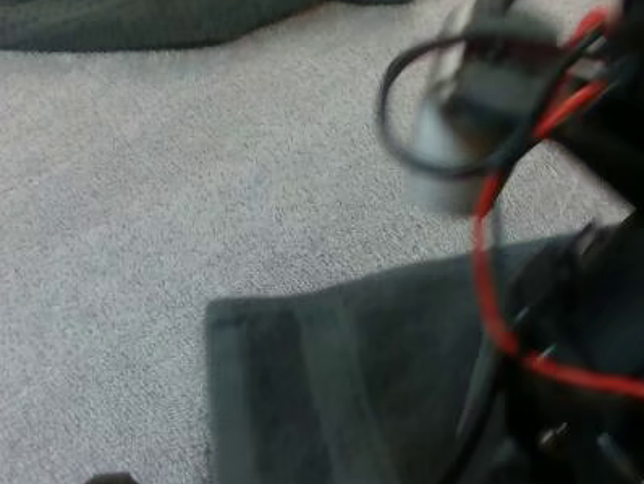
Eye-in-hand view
Q1. So how far away from us is pixel (x=93, y=12) in this picture?
A1. Roughly 53 centimeters

Q2. I'm checking: the towel at pixel (x=342, y=416) further than 30 centimeters from the camera? (Y/N)
A2. Y

Q3. From this vantage point, how far off is pixel (x=146, y=269)?
A3. Roughly 47 centimeters

Q4. Can you tell if pixel (x=249, y=167) is closer to the camera than pixel (x=133, y=470)? (Y/N)
A4. N

Q5. Depth to pixel (x=47, y=23), please.
A5. Roughly 53 centimeters

Q6. what's the real distance the towel at pixel (x=342, y=416) to pixel (x=343, y=305)
A6. Roughly 6 centimeters

Q7. What's the z-distance of pixel (x=348, y=277) from the camera?
A7. Roughly 47 centimeters

Q8. Compute the depth of pixel (x=343, y=305) in camera coordinates.
A8. Roughly 45 centimeters

